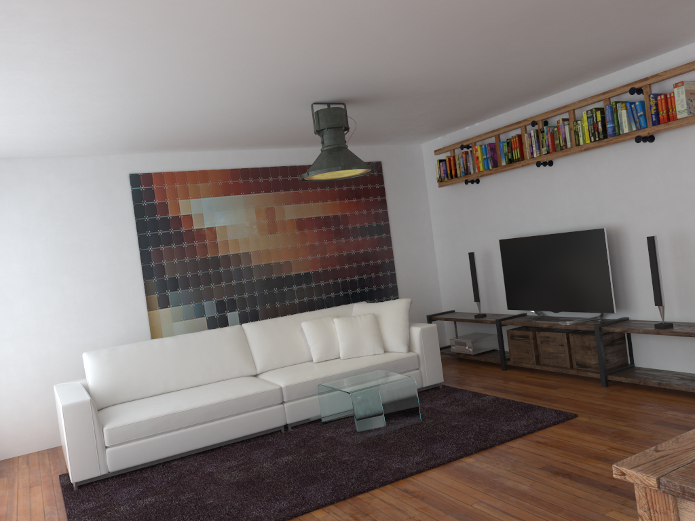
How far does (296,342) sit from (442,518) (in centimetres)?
265

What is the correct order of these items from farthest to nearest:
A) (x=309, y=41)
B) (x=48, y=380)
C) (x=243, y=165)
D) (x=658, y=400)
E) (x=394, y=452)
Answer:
(x=243, y=165), (x=48, y=380), (x=658, y=400), (x=394, y=452), (x=309, y=41)

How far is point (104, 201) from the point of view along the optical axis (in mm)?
5470

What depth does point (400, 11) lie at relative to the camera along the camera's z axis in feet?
9.86

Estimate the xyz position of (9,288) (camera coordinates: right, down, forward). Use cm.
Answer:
(-286, 24, 508)

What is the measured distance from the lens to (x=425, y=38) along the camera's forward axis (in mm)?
3447

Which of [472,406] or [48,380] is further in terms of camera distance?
[48,380]

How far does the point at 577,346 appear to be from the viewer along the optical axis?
5150mm

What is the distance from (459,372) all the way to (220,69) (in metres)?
3.84

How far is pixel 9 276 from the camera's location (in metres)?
5.08

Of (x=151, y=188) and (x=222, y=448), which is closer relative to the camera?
(x=222, y=448)

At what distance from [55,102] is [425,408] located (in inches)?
136

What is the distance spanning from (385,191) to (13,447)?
14.5 ft

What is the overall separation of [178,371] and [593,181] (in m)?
3.82

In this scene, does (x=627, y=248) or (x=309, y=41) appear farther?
(x=627, y=248)

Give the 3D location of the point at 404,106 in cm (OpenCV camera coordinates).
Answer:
(48, -130, 509)

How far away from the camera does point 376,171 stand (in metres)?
6.86

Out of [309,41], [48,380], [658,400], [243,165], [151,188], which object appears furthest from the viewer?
[243,165]

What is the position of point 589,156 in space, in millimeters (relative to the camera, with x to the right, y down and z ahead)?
(2072, -892, 5153)

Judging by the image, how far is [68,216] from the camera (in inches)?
210

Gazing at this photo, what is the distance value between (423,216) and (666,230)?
2976 millimetres

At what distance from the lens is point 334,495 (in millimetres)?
3330

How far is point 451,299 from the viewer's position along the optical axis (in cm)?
706
